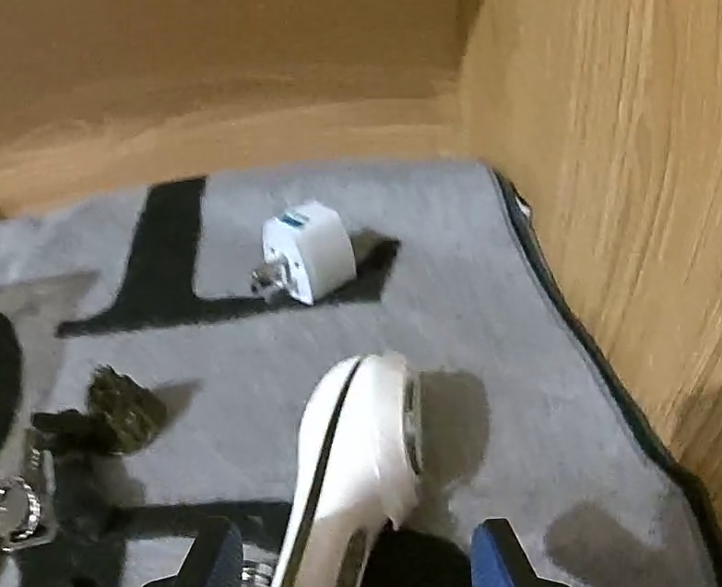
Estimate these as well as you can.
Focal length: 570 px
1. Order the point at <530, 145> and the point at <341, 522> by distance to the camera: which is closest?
The point at <341, 522>
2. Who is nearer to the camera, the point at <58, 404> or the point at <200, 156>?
The point at <58, 404>
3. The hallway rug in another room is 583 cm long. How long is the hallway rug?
The hallway rug is 583 cm long.
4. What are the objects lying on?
They are lying on a grey cloth with bold black markings.
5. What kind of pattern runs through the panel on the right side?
Light wood grain
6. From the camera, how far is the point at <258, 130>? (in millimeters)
About 393 mm
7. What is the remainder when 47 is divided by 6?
The remainder is 5.
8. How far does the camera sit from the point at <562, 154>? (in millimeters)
About 243 mm
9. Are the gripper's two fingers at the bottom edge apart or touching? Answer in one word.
Apart
